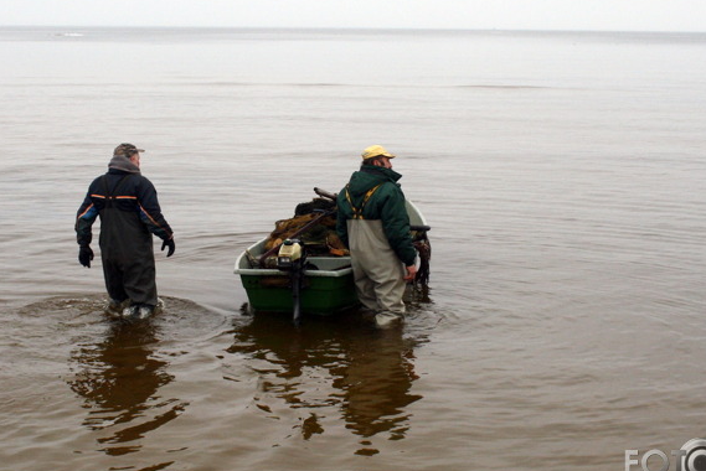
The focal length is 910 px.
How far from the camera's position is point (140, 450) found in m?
6.20

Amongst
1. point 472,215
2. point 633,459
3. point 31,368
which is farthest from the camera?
point 472,215

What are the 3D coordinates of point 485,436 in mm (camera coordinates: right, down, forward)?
(951, 1444, 6542)

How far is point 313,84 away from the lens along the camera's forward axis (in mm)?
47467

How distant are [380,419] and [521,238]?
6687mm

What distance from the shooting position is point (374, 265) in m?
8.67

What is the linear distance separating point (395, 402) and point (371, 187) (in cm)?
214

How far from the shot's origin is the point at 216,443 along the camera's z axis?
634 cm

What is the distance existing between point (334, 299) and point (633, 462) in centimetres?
366

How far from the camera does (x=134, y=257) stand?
334 inches

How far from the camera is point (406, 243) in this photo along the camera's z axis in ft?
27.8

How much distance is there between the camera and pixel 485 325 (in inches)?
362

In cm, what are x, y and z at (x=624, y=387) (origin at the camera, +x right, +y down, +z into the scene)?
(222, 124, 743)

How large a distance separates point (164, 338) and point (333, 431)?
2.60 metres

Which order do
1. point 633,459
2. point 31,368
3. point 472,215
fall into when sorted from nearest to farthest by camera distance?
point 633,459
point 31,368
point 472,215

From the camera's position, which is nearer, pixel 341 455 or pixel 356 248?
pixel 341 455

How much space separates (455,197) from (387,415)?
9.66 meters

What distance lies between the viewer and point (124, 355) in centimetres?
806

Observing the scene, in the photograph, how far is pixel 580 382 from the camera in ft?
24.8

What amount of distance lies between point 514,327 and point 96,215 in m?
4.19

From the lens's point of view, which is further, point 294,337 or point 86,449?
point 294,337

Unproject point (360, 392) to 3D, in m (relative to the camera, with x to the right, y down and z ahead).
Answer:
(0.06, 1.27, 7.37)
